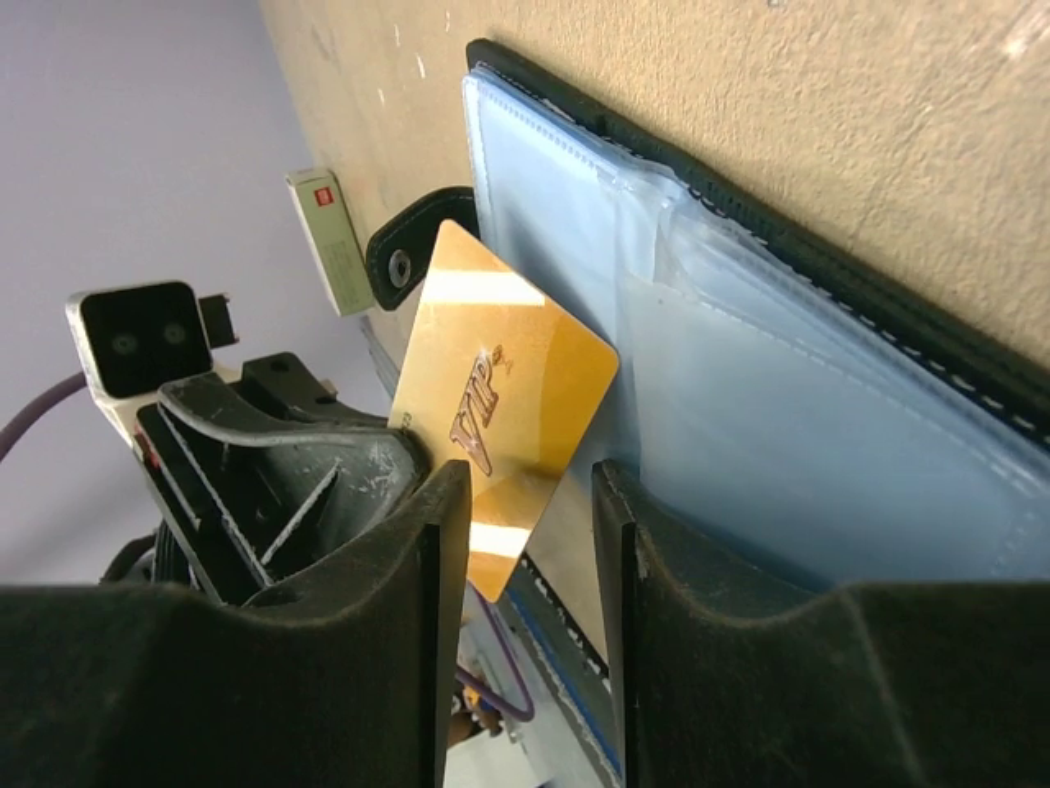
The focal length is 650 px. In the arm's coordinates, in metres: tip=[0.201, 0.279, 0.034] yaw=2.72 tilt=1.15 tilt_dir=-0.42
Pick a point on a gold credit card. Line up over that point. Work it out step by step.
Gold credit card: at (501, 386)
Where the gripper would land: (535, 469)
Gap right in the picture ≈ -0.015 m
Gap up in the picture ≈ 0.015 m
Picture right, in the arm's axes = (cos(yaw), sin(yaw)) = (cos(2.72), sin(2.72)) = (-0.912, 0.409)
Picture up, in the arm's axes = (-sin(yaw), cos(yaw)) = (-0.409, -0.912)
Move = gap right · picture right + gap up · picture up = -0.015 · (-0.912, 0.409) + 0.015 · (-0.409, -0.912) = (0.008, -0.020) m
Goal = tip + move = (0.201, 0.279) + (0.008, -0.020) = (0.209, 0.259) m
Distance to move = √(0.008² + (-0.020)²) = 0.022 m
Lined up already (within 0.02 m)? 0.022 ≥ 0.02, so no
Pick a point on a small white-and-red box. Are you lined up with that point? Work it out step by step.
Small white-and-red box: at (337, 238)
Where the gripper would land: (535, 469)
Gap right in the picture ≈ -0.380 m
Gap up in the picture ≈ -0.191 m (measured in the arm's xy plane; from this camera angle, the point appears above the landing spot)
Picture right, in the arm's axes = (cos(yaw), sin(yaw)) = (cos(2.72), sin(2.72)) = (-0.912, 0.409)
Picture up, in the arm's axes = (-sin(yaw), cos(yaw)) = (-0.409, -0.912)
Move = gap right · picture right + gap up · picture up = -0.380 · (-0.912, 0.409) + (-0.191) · (-0.409, -0.912) = (0.425, 0.019) m
Goal = tip + move = (0.201, 0.279) + (0.425, 0.019) = (0.626, 0.298) m
Distance to move = √(0.425² + 0.019²) = 0.425 m
Lined up (within 0.02 m)? 0.425 ≥ 0.02, so no
